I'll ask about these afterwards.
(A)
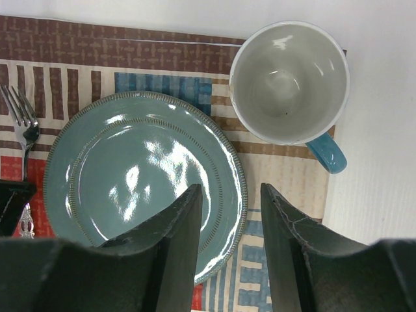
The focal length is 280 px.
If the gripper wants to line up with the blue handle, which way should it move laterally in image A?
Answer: right
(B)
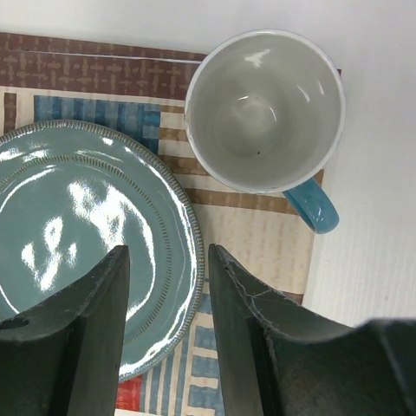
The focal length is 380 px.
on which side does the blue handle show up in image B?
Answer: right
